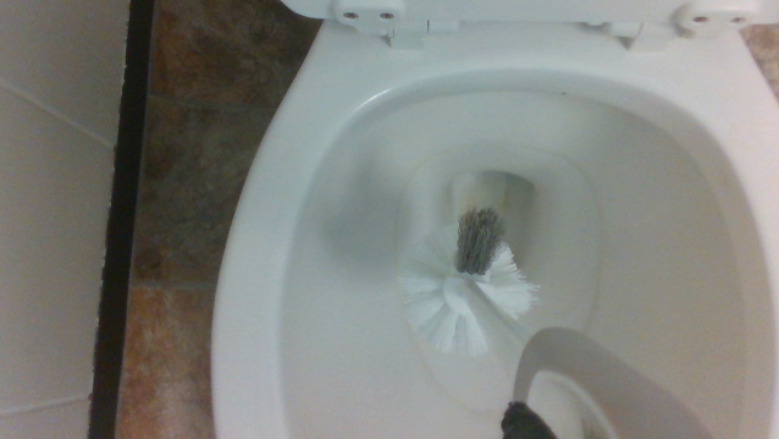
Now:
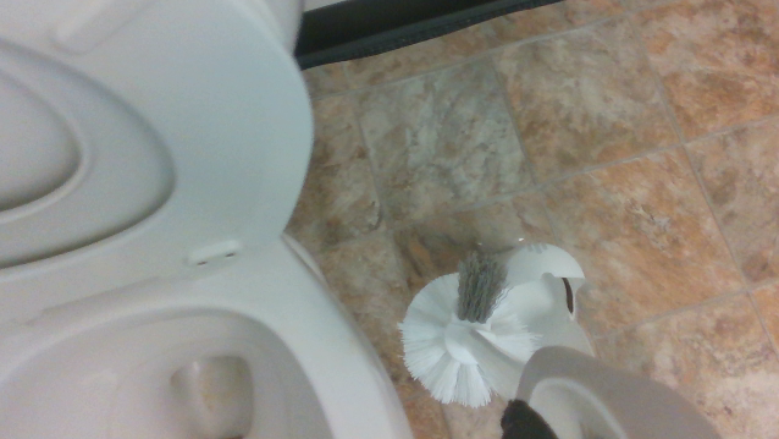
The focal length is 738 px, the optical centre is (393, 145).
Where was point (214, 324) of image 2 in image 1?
[551, 128]
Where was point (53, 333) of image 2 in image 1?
[442, 61]
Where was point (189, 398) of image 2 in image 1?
[449, 209]
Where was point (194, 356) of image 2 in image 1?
[485, 164]
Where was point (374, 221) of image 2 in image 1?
hidden
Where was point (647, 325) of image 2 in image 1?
out of view
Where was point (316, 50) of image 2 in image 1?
out of view
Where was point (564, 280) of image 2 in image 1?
out of view
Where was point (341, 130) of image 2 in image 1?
out of view
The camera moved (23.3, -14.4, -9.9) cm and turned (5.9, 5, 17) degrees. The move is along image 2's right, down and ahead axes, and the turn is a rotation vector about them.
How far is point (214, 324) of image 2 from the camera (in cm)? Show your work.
Same point in image 1: (551, 128)
Lens distortion: small
Corrected for the turn = (551, 128) rotated by (-5.9, -5, -17) degrees = (485, 167)
Disparity in x = 485 - 214 = 271 px
Pixels from centre = 485 - 393 = 92 px
Depth = (focal length * move right - pixels from centre * move ahead) / disparity = (738 * 23.3 - 92 * (-9.9)) / 271 = (17195.4 - (-910.8)) / 271 = 18106.2 / 271 = 66.8 cm
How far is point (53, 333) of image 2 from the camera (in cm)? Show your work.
Same point in image 1: (442, 61)
Lens distortion: small
Corrected for the turn = (442, 61) rotated by (-5.9, -5, -17) degrees = (363, 135)
Disparity in x = 363 - 53 = 310 px
Pixels from centre = 363 - 393 = -30 px
Depth = (focal length * move right - pixels from centre * move ahead) / disparity = (738 * 23.3 - (-30) * (-9.9)) / 310 = (17195.4 - 297) / 310 = 16898.4 / 310 = 54.5 cm
